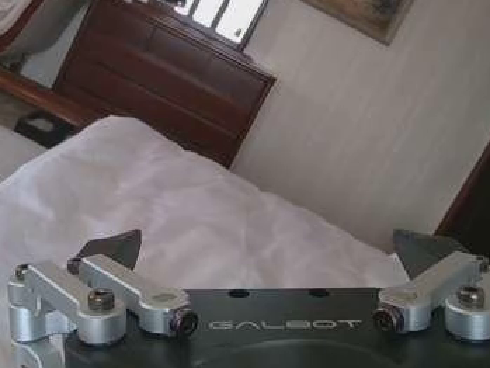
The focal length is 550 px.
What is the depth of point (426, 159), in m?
3.842
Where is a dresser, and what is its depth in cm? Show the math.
Position in the image: (134, 63)
Opposite edges: (78, 34), (254, 117)
Size in the image = sqrt((254 - 78)^2 + (117 - 34)^2) = 195 px
Physical size ≈ 115.1 cm
Depth = focal length * physical size / size in the image = 550 * 115.1 / 195 = 324.6 cm
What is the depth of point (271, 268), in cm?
119.3
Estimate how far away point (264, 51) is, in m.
3.714
